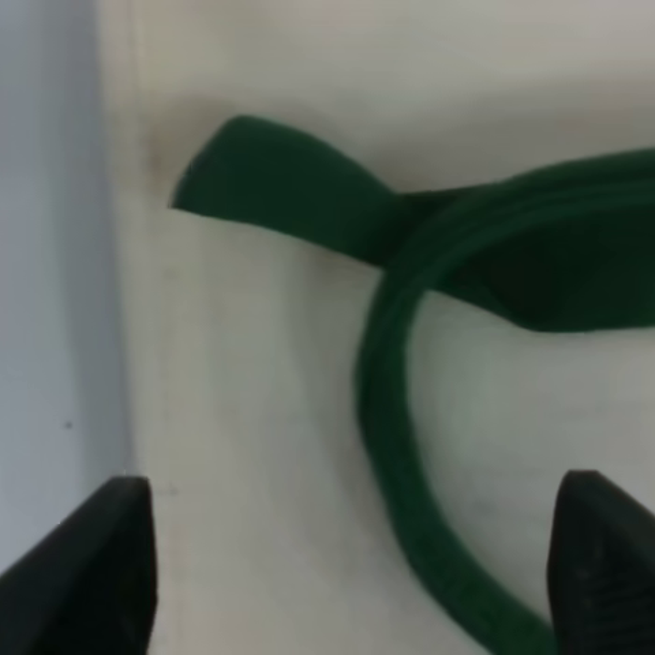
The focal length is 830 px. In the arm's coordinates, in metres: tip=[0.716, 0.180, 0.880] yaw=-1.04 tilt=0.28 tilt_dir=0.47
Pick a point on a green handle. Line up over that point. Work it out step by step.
Green handle: at (385, 378)
Spot straight below the gripper: (332, 379)
Error right in the image ~ 0.015 m
Error up in the image ~ 0.002 m
Image right, in the arm's axes = (cos(yaw), sin(yaw)) = (cos(-1.04), sin(-1.04)) = (0.506, -0.862)
Image up, in the arm's axes = (-sin(yaw), cos(yaw)) = (0.862, 0.506)
Move = error right * image right + error up * image up = 0.015 * (0.506, -0.862) + 0.002 * (0.862, 0.506) = (0.009, -0.012) m
Goal = tip + move = (0.716, 0.180) + (0.009, -0.012) = (0.725, 0.168) m
Length of the move = sqrt(0.009**2 + (-0.012)**2) = 0.015 m
Lined up to begin with (within 0.02 m)? 0.015 < 0.02, so yes
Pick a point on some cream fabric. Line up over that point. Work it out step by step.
Cream fabric: at (255, 411)
Spot straight below the gripper: (332, 379)
Error right in the image ~ -0.023 m
Error up in the image ~ -0.010 m
Image right, in the arm's axes = (cos(yaw), sin(yaw)) = (cos(-1.04), sin(-1.04)) = (0.506, -0.862)
Image up, in the arm's axes = (-sin(yaw), cos(yaw)) = (0.862, 0.506)
Move = error right * image right + error up * image up = -0.023 * (0.506, -0.862) + (-0.010) * (0.862, 0.506) = (-0.020, 0.015) m
Goal = tip + move = (0.716, 0.180) + (-0.020, 0.015) = (0.696, 0.195) m
Length of the move = sqrt((-0.020)**2 + 0.015**2) = 0.025 m
Lined up to begin with (within 0.02 m)? 0.025 >= 0.02, so no
